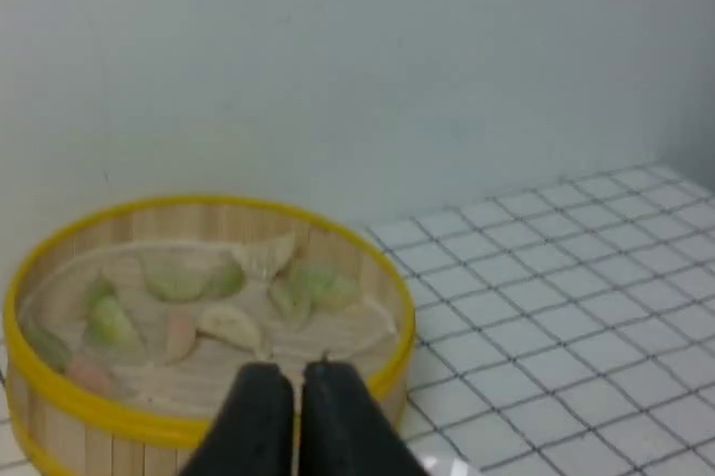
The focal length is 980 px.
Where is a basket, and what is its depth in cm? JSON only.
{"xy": [92, 455], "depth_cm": 54.4}
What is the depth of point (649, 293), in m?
0.82
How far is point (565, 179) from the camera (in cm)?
98.2
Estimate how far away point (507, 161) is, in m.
0.93
